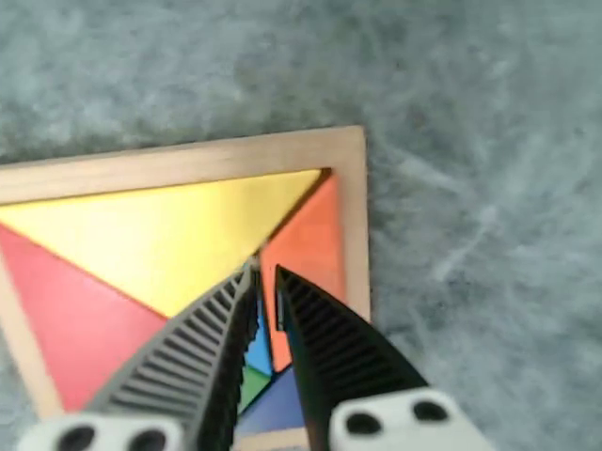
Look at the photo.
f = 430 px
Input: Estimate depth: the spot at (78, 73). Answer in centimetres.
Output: 12.2
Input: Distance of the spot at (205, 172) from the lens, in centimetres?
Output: 12.2
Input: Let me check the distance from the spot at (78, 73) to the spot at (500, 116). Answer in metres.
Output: 0.119
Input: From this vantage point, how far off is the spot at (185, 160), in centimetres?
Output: 12.1
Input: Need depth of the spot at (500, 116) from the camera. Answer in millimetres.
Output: 119
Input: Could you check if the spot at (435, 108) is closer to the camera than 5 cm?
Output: no
